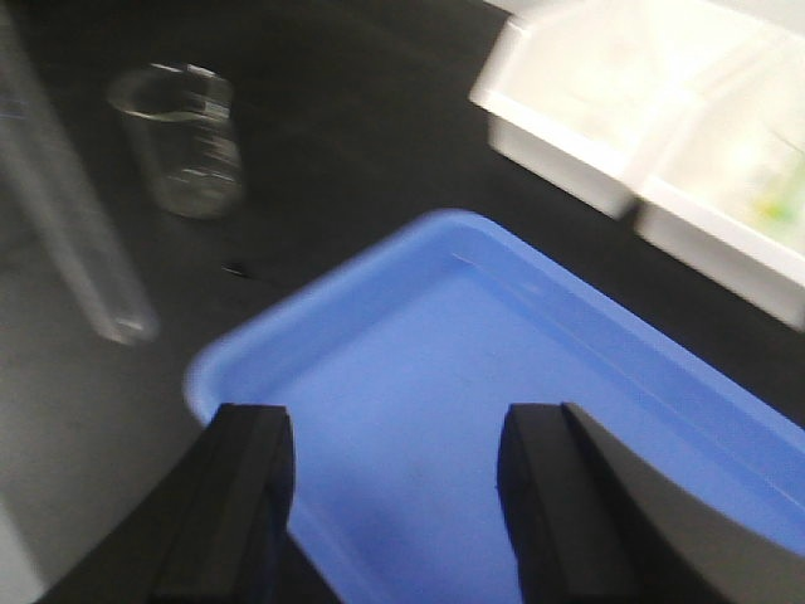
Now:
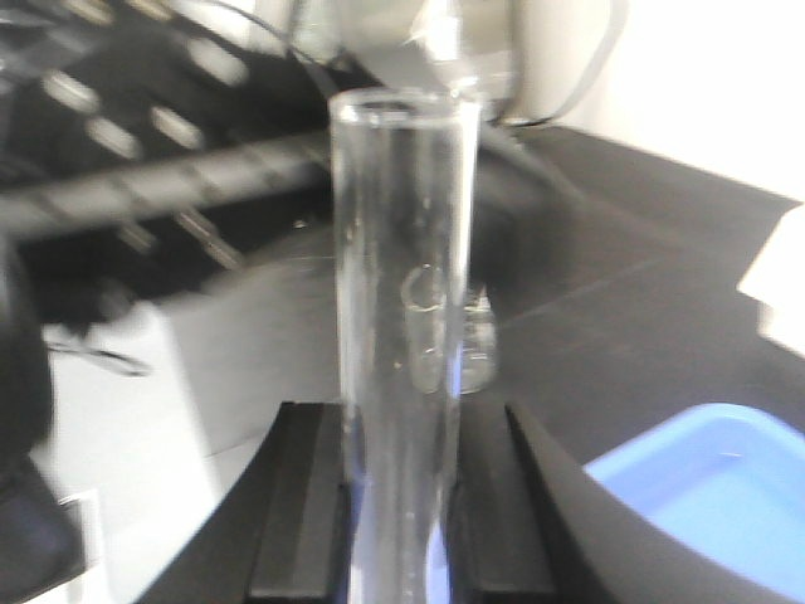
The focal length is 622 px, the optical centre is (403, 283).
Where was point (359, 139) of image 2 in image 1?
out of view
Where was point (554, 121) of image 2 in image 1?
out of view
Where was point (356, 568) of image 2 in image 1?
out of view
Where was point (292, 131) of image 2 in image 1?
out of view
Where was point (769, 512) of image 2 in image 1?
[486, 300]
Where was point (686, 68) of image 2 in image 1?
out of view
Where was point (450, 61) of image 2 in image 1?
out of view
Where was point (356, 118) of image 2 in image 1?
out of view
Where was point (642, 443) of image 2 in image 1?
[382, 250]
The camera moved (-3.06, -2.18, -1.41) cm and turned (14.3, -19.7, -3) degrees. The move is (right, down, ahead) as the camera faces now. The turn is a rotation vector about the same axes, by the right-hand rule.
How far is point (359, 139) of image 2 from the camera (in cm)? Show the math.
Match in image 1: out of view, so can't triangulate
Estimated depth ≈ 8.8 cm
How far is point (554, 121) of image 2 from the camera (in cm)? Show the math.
Match in image 1: out of view, so can't triangulate
Estimated depth ≈ 112.8 cm
